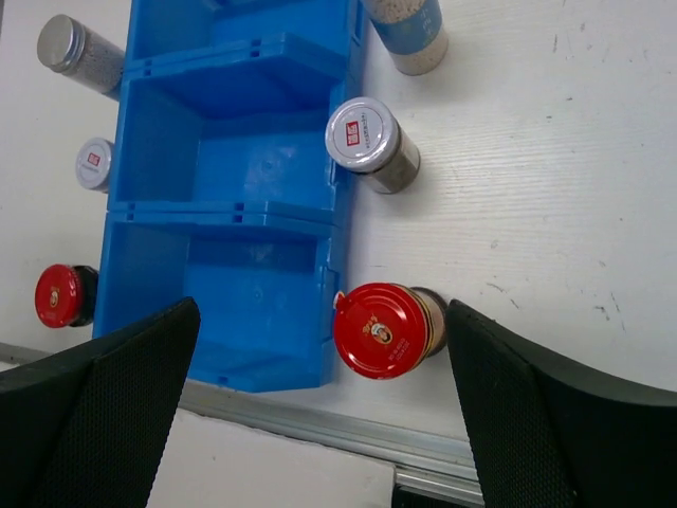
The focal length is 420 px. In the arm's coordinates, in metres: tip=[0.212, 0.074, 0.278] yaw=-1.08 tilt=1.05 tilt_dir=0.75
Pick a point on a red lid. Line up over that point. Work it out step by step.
Red lid: pixel (379, 323)
Spot straight below the gripper: (414, 306)
Gap right in the image ≈ -0.023 m
Gap up in the image ≈ -0.011 m
Image right, in the arm's axes = (cos(yaw), sin(yaw)) = (cos(-1.08), sin(-1.08)) = (0.471, -0.882)
Image up, in the arm's axes = (-sin(yaw), cos(yaw)) = (0.882, 0.471)
Move = gap right × image right + gap up × image up = -0.023 × (0.471, -0.882) + (-0.011) × (0.882, 0.471) = (-0.021, 0.015) m
New position = tip + move = (0.212, 0.074) + (-0.021, 0.015) = (0.191, 0.089) m
Length of the move = √((-0.021)² + 0.015²) = 0.026 m
Lined up to begin with (within 0.02 m)? 0.026 ≥ 0.02, so no
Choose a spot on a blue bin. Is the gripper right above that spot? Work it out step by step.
Blue bin: pixel (261, 274)
Spot straight below the gripper: (414, 306)
Gap right in the image ≈ -0.210 m
Gap up in the image ≈ 0.034 m
Image right, in the arm's axes = (cos(yaw), sin(yaw)) = (cos(-1.08), sin(-1.08)) = (0.471, -0.882)
Image up, in the arm's axes = (-sin(yaw), cos(yaw)) = (0.882, 0.471)
Move = gap right × image right + gap up × image up = -0.210 × (0.471, -0.882) + 0.034 × (0.882, 0.471) = (-0.069, 0.201) m
New position = tip + move = (0.212, 0.074) + (-0.069, 0.201) = (0.143, 0.275) m
Length of the move = √((-0.069)² + 0.201²) = 0.213 m
Lined up (within 0.02 m)? 0.213 ≥ 0.02, so no
